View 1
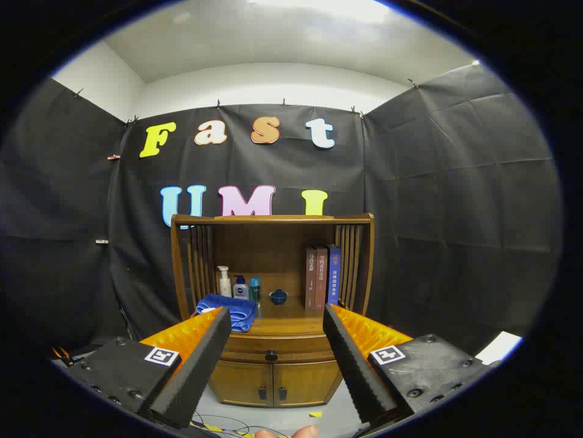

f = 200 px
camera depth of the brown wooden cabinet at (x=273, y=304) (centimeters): 71.3
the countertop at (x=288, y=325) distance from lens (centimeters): 54.0
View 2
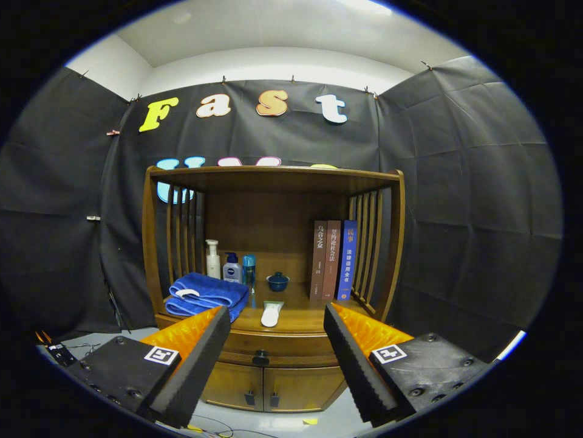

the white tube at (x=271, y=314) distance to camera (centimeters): 38.8
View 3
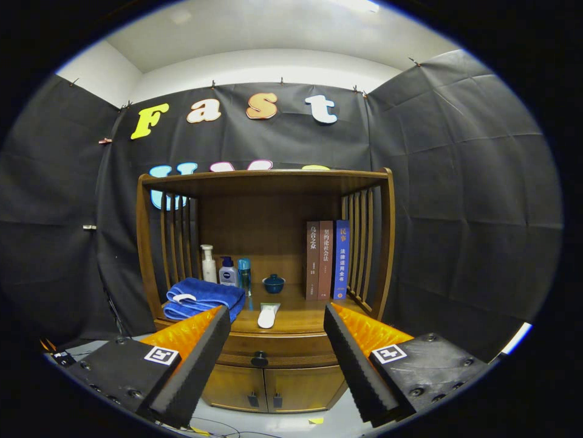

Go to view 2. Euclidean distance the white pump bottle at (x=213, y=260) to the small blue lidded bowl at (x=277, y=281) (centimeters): 21.2
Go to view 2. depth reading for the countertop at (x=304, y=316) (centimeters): 43.4
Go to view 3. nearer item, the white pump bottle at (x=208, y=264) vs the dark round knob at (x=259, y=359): dark round knob
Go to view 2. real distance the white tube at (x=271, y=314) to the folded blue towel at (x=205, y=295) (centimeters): 16.2
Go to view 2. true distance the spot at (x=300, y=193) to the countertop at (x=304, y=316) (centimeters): 45.9
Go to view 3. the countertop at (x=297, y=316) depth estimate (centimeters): 43.9
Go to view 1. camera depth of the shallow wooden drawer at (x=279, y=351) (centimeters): 45.7
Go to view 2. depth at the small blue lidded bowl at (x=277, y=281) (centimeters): 58.4
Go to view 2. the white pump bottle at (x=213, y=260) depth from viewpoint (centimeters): 56.1
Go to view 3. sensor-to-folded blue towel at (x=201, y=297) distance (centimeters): 40.8
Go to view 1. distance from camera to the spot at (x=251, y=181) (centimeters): 114.4
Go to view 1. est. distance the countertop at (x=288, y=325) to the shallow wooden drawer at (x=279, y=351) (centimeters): 10.6
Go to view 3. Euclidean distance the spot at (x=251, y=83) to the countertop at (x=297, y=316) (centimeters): 154.6
